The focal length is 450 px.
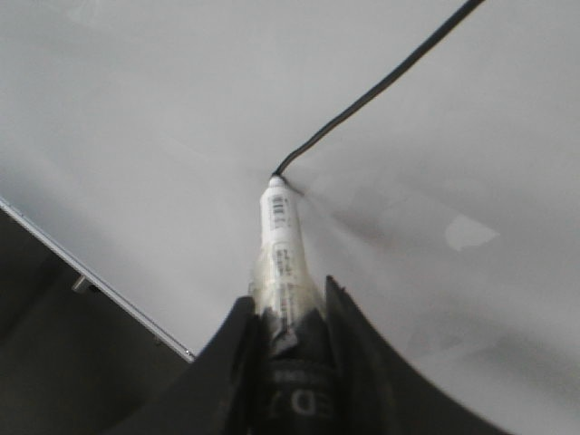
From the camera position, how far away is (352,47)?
152mm

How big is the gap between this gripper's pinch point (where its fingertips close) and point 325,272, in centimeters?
10.6

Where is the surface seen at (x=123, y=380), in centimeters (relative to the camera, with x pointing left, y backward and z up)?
(40.3, -110.9, -42.7)

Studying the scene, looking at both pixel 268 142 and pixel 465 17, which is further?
pixel 268 142

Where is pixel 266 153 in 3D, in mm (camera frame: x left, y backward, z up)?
(9, -203, 24)

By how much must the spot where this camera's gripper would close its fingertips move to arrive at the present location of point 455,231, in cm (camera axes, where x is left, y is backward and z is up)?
(-5.9, -4.9, 2.3)

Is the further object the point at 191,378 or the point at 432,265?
the point at 432,265

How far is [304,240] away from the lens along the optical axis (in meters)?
0.218

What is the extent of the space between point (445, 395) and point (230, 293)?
228 millimetres

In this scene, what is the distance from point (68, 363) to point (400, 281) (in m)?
1.203

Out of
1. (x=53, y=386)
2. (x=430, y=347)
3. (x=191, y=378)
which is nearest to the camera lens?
(x=191, y=378)

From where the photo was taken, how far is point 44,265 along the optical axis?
1229 millimetres

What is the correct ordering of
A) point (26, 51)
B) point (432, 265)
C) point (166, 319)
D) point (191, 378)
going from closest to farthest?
1. point (191, 378)
2. point (432, 265)
3. point (26, 51)
4. point (166, 319)

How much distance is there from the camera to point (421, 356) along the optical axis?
20.9 centimetres

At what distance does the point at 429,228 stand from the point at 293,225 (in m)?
0.056

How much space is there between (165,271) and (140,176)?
8.5 centimetres

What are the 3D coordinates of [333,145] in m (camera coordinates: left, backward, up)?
(-0.018, -0.178, 0.025)

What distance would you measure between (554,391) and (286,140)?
144mm

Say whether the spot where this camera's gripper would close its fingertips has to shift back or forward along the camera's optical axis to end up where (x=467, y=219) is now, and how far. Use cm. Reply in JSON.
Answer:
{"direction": "forward", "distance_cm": 4.3}

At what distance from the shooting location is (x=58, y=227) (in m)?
0.423

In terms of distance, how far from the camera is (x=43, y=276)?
1.249 metres

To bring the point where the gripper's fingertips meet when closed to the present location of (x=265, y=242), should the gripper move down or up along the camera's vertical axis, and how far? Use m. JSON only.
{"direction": "up", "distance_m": 0.020}

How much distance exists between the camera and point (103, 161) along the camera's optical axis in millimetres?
297

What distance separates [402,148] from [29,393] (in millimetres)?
1310

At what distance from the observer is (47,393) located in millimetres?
1139

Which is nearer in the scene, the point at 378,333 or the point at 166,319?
the point at 378,333

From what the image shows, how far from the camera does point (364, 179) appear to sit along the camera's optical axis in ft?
0.583
